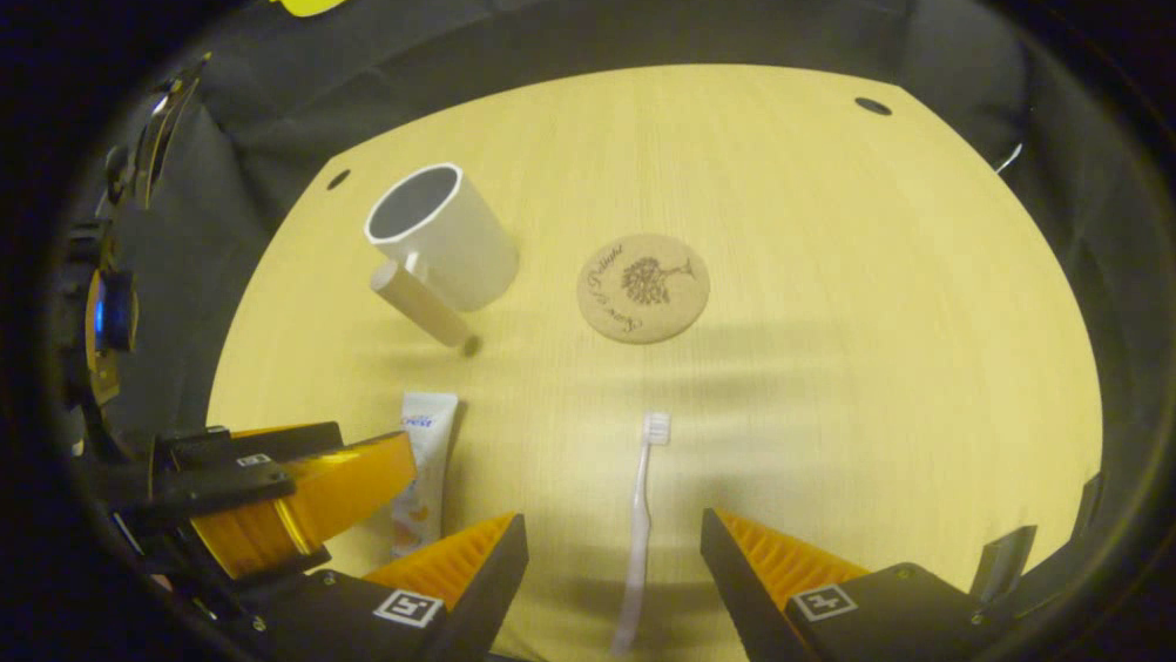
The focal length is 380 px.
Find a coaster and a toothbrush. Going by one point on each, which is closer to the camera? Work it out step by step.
Coaster: at (643, 278), depth ~ 23.3 cm
Toothbrush: at (659, 423), depth ~ 19.8 cm
Depths: 19.8 < 23.3
Answer: toothbrush
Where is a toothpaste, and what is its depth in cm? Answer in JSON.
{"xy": [430, 407], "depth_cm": 20.2}
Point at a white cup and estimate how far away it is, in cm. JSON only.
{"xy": [434, 229], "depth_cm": 17.2}
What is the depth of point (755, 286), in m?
0.222
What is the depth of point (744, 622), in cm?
8.1
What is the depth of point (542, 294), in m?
0.245
